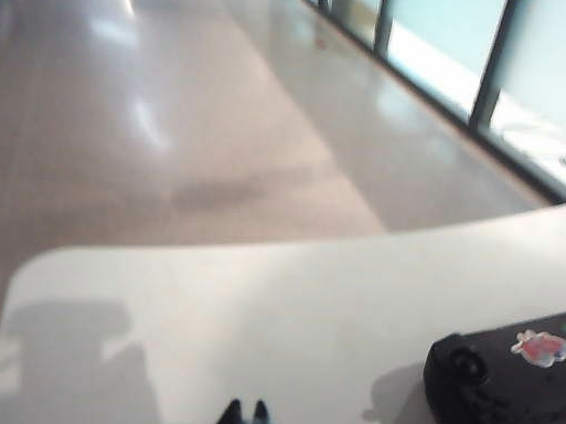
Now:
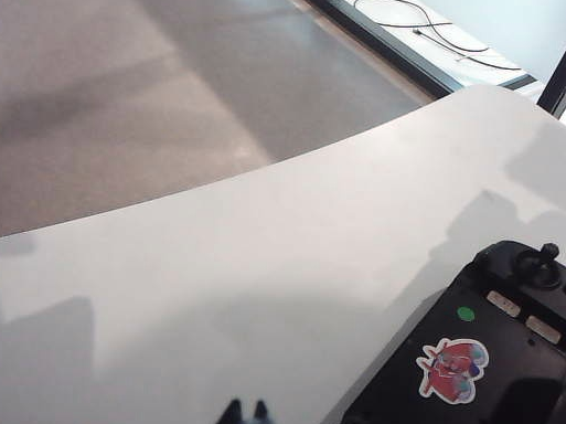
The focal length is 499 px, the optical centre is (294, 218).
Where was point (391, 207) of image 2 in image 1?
[512, 272]
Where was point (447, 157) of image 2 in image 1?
[565, 246]
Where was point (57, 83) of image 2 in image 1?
[236, 173]
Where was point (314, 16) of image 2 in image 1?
[462, 141]
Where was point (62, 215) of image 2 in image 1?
hidden
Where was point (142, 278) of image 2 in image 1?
[327, 282]
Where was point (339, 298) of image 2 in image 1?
[463, 322]
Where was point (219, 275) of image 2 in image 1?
[377, 290]
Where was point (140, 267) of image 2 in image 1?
[326, 275]
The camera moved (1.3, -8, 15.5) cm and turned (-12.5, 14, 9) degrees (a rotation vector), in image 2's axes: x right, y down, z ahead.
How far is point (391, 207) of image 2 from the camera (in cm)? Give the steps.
Same point in image 1: (512, 272)
Lens distortion: small
With the camera's turn undone = (512, 272) rotated by (12.5, -14, -9) degrees = (376, 139)
Shift in y = 139 − 207 = -68 px
Pixels from centre = 139 − 218 = -79 px
Depth = (focal length × move down − pixels from centre × move ahead) / shift = (499 × (-8) − (-79) × 15.5) / (-68) = (-3992 − (-1224.5)) / (-68) = -2767.5 / (-68) = 40.7 cm
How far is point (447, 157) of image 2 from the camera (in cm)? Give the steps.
Same point in image 1: (565, 246)
Lens distortion: small
With the camera's turn undone = (565, 246) rotated by (12.5, -14, -9) degrees = (419, 108)
Shift in y = 108 − 157 = -49 px
Pixels from centre = 108 − 218 = -110 px
Depth = (focal length × move down − pixels from centre × move ahead) / shift = (499 × (-8) − (-110) × 15.5) / (-49) = (-3992 − (-1705)) / (-49) = -2287 / (-49) = 46.7 cm
